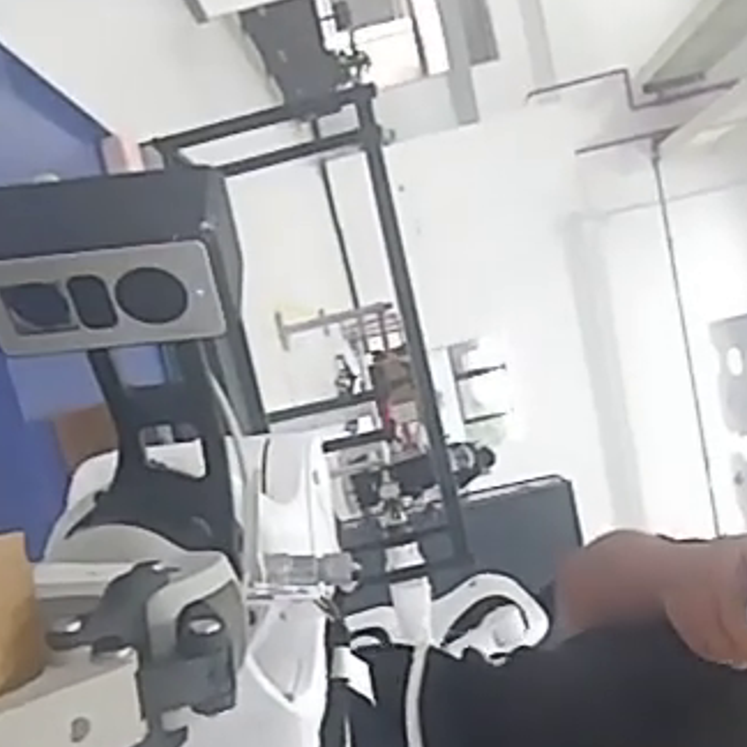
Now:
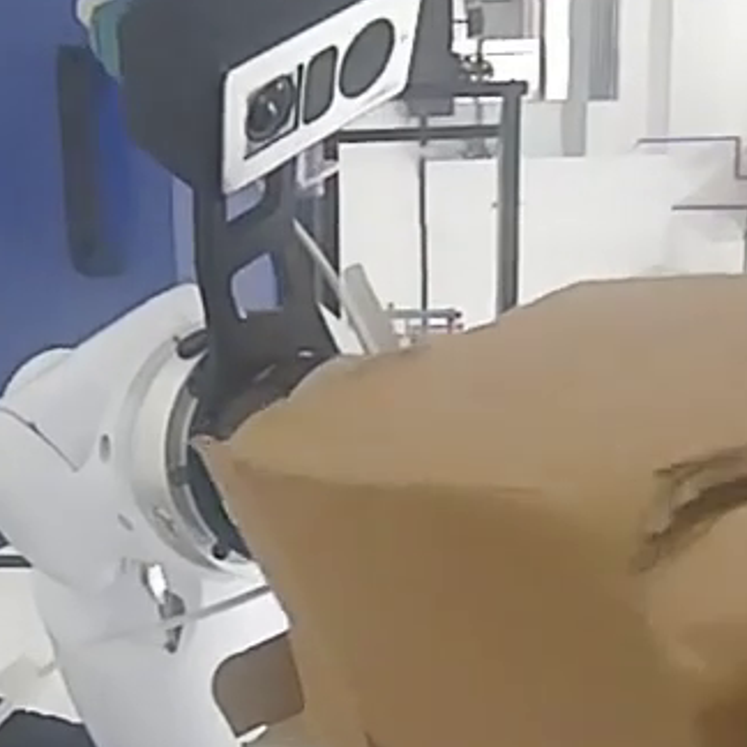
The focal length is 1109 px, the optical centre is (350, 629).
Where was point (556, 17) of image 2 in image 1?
out of view
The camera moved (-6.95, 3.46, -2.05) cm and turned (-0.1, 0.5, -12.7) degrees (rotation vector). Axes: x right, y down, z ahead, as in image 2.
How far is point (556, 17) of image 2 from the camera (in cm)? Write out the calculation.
Match in image 1: out of view, so can't triangulate
Depth by eye ≈ 663.5 cm
